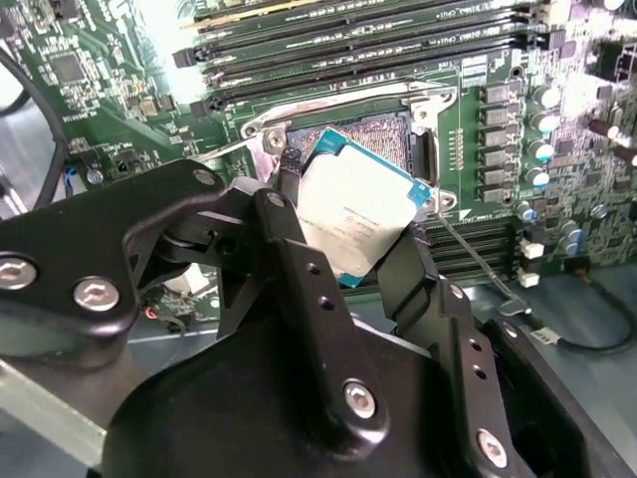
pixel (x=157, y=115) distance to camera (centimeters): 18.9
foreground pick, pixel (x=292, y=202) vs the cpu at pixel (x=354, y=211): pixel (x=292, y=202)
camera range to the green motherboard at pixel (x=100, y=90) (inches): 7.2
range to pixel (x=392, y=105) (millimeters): 184
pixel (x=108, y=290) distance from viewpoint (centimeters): 6.3
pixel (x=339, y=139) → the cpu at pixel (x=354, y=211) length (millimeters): 26
